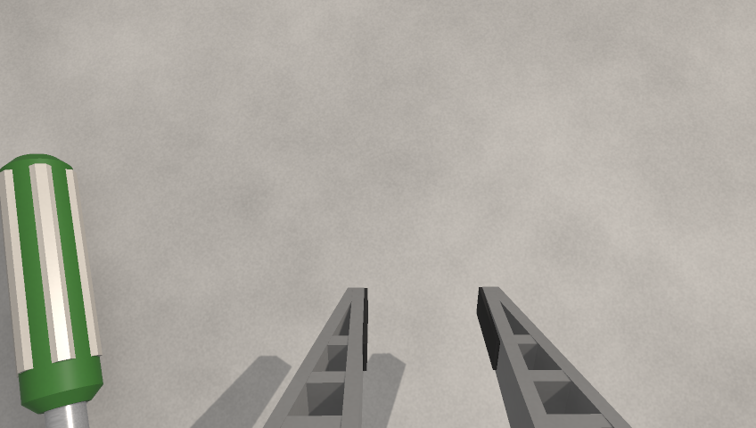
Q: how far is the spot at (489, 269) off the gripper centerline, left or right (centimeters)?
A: It's 2.1cm right.
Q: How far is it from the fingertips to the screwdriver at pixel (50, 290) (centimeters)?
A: 9.0cm in a straight line.
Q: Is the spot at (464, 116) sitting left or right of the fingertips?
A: The answer is right.
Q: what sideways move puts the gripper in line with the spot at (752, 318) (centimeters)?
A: Estimate: 8.9cm right.
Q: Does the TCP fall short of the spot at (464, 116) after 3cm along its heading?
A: Yes
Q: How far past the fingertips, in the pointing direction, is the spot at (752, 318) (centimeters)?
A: 1.4cm along the approach axis.
